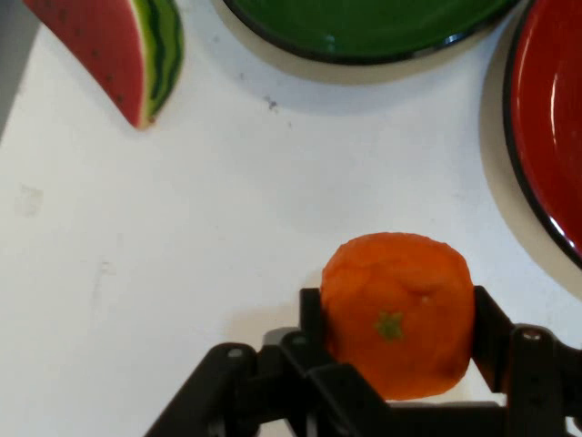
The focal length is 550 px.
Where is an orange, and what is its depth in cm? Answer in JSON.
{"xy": [398, 299], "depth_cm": 15.6}
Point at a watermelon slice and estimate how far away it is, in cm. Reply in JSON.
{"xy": [128, 41], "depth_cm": 33.7}
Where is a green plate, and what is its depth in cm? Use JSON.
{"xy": [328, 31], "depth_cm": 34.7}
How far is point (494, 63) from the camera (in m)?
0.328
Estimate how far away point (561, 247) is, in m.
0.285
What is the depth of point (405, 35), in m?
0.332
